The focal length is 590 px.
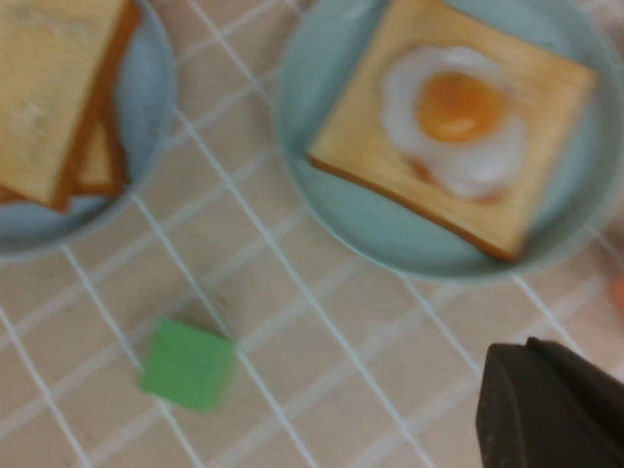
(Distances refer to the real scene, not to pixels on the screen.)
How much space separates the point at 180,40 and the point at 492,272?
240mm

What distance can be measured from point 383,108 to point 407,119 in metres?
0.013

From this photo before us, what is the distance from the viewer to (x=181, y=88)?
365mm

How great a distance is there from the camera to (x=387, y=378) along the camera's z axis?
0.306 meters

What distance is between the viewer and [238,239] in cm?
33.2

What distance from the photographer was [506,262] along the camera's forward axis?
297 mm

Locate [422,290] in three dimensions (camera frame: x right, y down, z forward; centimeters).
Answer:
(6.0, 3.1, 31.8)

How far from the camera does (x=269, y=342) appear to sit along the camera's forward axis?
0.315m

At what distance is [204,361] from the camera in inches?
10.93

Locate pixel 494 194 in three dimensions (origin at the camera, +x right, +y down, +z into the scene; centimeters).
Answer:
(8.9, -1.9, 28.9)

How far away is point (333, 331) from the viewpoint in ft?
1.032

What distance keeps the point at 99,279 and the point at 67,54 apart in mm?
123

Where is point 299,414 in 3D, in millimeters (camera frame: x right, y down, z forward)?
(-7, 94, 303)

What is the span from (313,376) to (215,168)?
0.438 feet

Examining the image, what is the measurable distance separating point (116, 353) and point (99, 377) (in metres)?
0.015

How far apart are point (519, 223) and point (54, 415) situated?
0.850 feet

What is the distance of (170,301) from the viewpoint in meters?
0.324

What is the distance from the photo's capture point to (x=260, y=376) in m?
0.310
